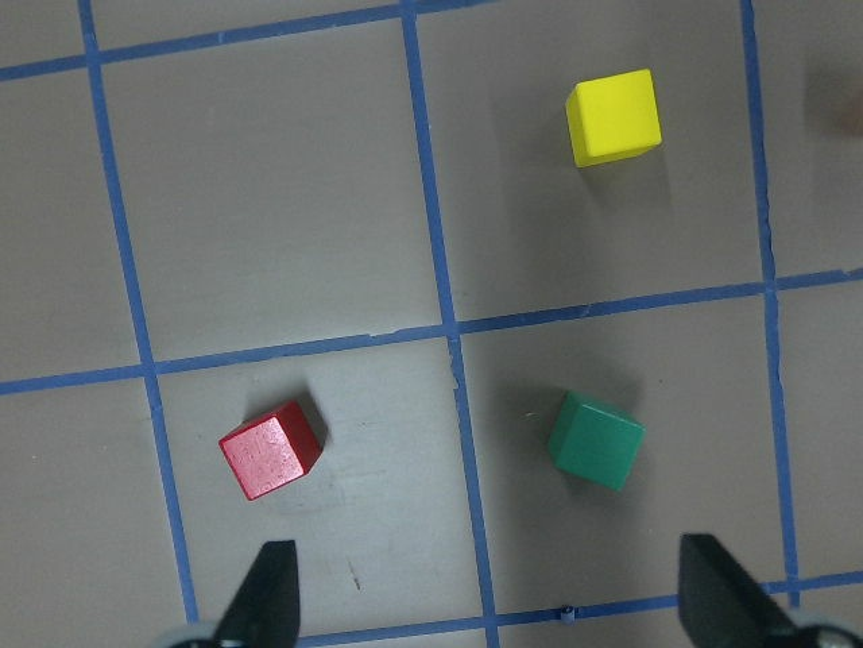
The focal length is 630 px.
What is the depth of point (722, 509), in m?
0.491
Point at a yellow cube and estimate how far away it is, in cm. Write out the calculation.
Location: (612, 115)
Edge pixels: (570, 126), (656, 109)
Size in pixels = √((656 − 570)² + (126 − 109)²) = 88 px
Actual size ≈ 5.7 cm
Depth = focal length × actual size ÷ size in pixels = 630 × 5.7 ÷ 88 = 40.8 cm
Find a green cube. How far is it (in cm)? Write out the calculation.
Location: (595, 442)
Edge pixels: (554, 425), (634, 456)
Size in pixels = √((634 − 554)² + (456 − 425)²) = 86 px
Actual size ≈ 6.0 cm
Depth = focal length × actual size ÷ size in pixels = 630 × 6.0 ÷ 86 = 44.0 cm
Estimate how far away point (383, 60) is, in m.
0.465
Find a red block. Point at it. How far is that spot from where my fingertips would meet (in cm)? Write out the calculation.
Where the fingertips would meet: at (483, 551), depth ≈ 16.0 cm
Red block: at (274, 448), depth ≈ 44.5 cm
Forward = object depth − fingertip depth = 44.5 − 16.0 = 28.5 cm
Right of the fingertips ≈ -12.7 cm
Down from the fingertips ≈ 2.9 cm
Total distance = √(forward² + right² + down²) = √(28.5² + (-12.7)² + 2.9²) = 31.3 cm
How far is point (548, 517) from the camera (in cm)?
49.6
